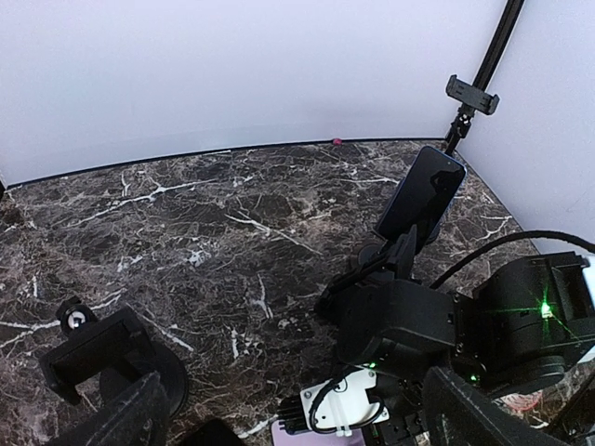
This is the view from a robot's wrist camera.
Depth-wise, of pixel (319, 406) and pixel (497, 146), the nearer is pixel (319, 406).
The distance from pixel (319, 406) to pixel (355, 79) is 61.8 centimetres.
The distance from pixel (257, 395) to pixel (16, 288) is 39.8 centimetres.
